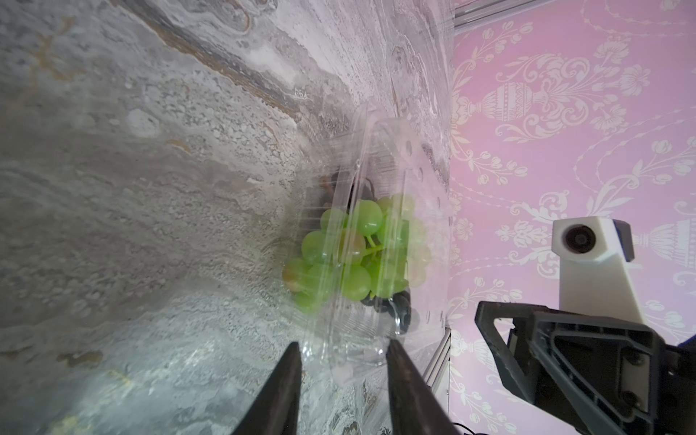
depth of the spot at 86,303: 0.085 m
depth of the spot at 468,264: 0.612 m
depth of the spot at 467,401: 0.622 m
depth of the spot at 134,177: 0.095 m
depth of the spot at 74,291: 0.083 m
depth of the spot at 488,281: 0.590 m
